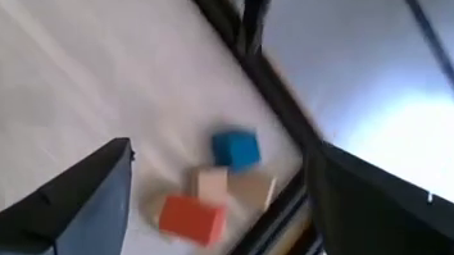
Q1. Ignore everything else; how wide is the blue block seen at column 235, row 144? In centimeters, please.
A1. 4.0cm

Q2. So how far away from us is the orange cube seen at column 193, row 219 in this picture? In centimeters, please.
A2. 34.1cm

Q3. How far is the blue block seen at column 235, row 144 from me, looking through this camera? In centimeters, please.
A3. 37.6cm

